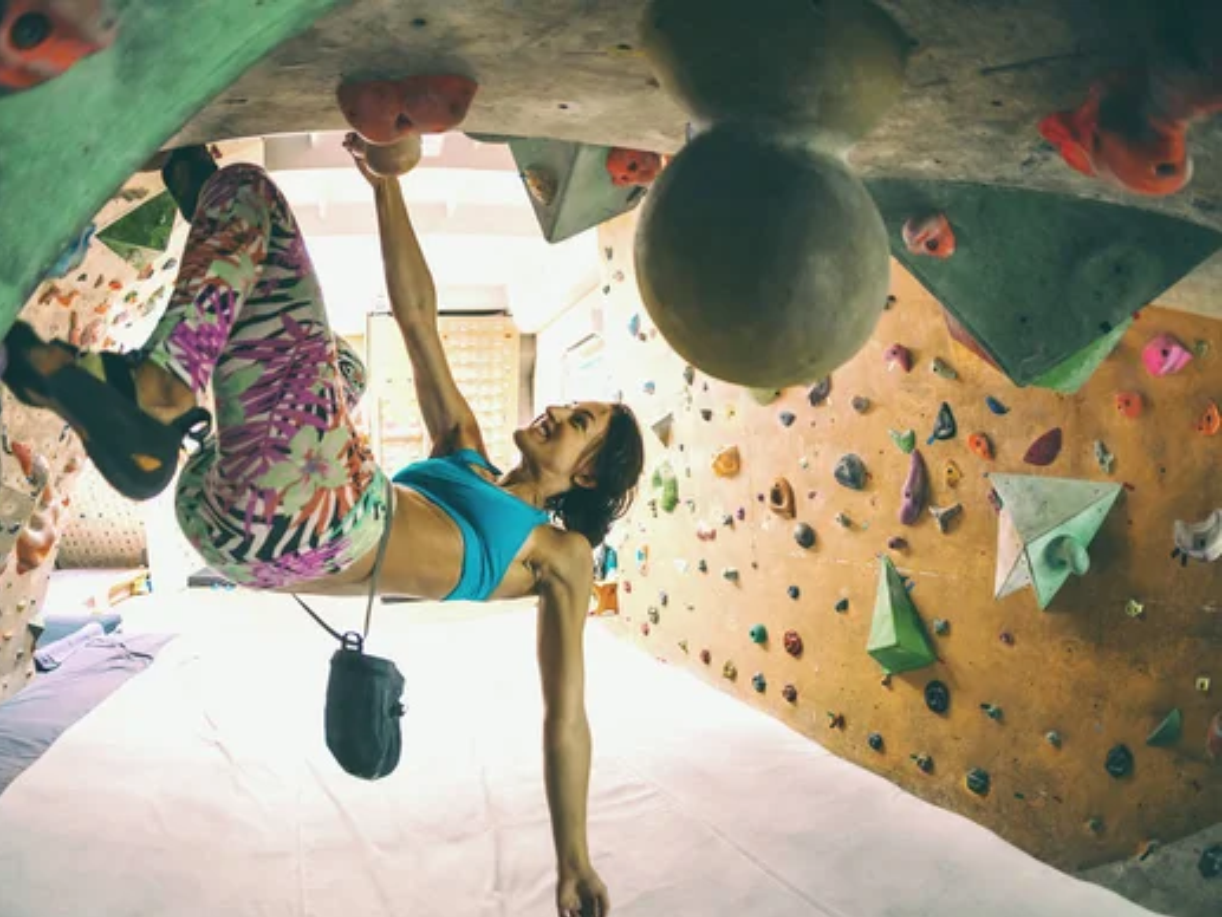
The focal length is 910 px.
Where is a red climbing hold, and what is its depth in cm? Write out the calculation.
Location: (1123, 135)
Opposite edges: (1055, 112), (1192, 164)
Apparent size = √((1192 − 1055)² + (164 − 112)²) = 147 px
Actual size ≈ 19.0 cm
Distance = focal length × actual size / apparent size = 910 × 19.0 / 147 = 117.6 cm
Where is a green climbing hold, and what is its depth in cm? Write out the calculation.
Location: (897, 625)
Opposite edges: (882, 556), (906, 670)
Apparent size = √((906 − 882)² + (670 − 556)²) = 116 px
Actual size ≈ 35.5 cm
Distance = focal length × actual size / apparent size = 910 × 35.5 / 116 = 278.5 cm
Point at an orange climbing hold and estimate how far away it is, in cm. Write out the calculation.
Location: (405, 105)
Opposite edges: (341, 112), (476, 93)
Apparent size = √((476 − 341)² + (112 − 93)²) = 136 px
Actual size ≈ 22.4 cm
Distance = focal length × actual size / apparent size = 910 × 22.4 / 136 = 149.9 cm
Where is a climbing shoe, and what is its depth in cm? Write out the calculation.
Location: (102, 410)
Opposite edges: (5, 336), (176, 469)
Apparent size = √((176 − 5)² + (469 − 336)²) = 217 px
Actual size ≈ 27.3 cm
Distance = focal length × actual size / apparent size = 910 × 27.3 / 217 = 114.5 cm
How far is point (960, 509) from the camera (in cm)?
259.3
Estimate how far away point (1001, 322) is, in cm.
165.8
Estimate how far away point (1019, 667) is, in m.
2.445
